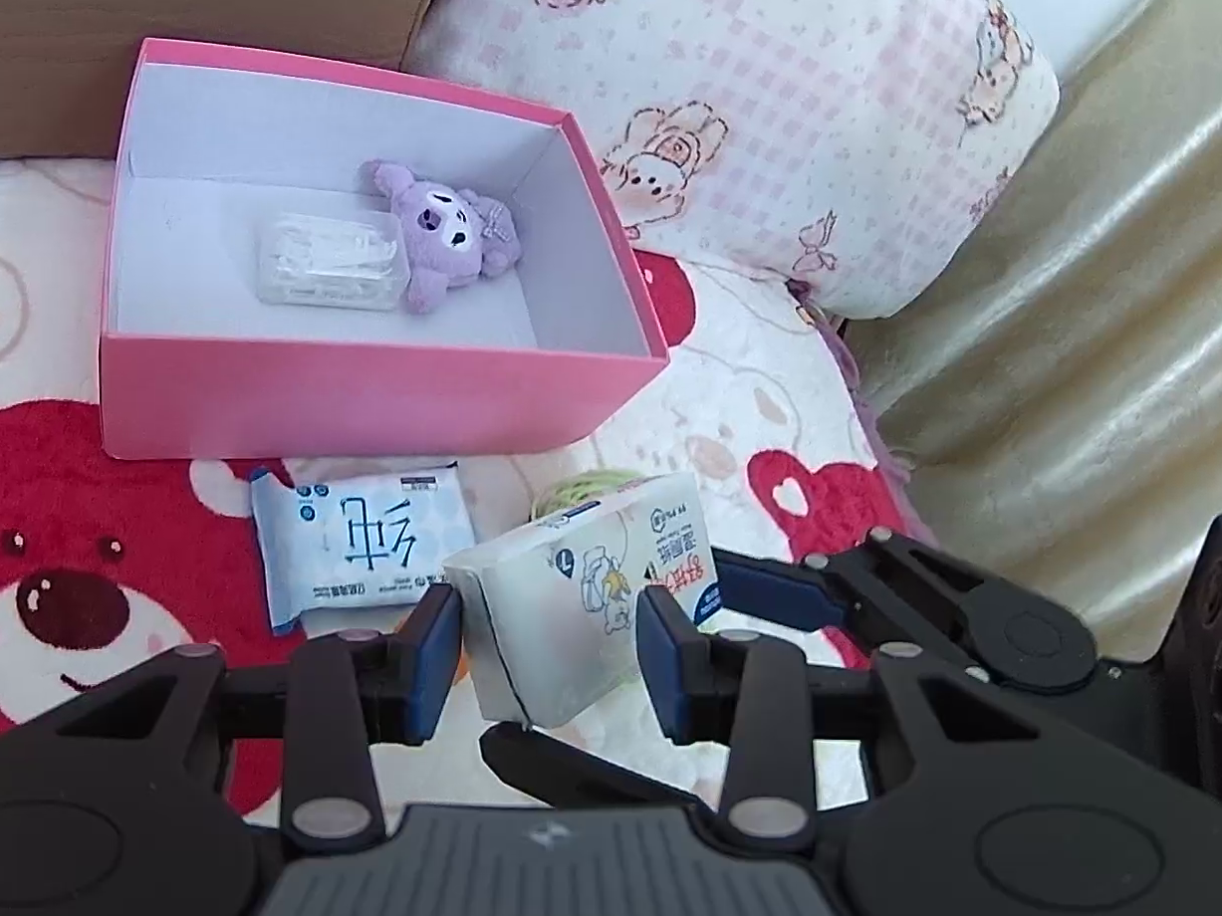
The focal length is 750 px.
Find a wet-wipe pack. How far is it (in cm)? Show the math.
Location: (579, 612)
Edge pixels: (557, 512), (620, 684)
Apparent span = √((620 - 557)² + (684 - 512)²) = 183 px
Actual span ≈ 4.1 cm
Distance from the camera = focal length · actual span / apparent span = 750 · 4.1 / 183 = 16.8 cm
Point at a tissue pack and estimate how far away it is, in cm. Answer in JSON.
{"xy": [360, 543], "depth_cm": 36.3}
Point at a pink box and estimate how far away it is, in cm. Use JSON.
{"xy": [379, 403], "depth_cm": 35.3}
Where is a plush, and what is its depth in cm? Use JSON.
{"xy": [444, 229], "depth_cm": 46.8}
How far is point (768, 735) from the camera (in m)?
0.075
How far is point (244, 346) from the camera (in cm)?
27.8
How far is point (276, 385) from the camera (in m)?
0.311
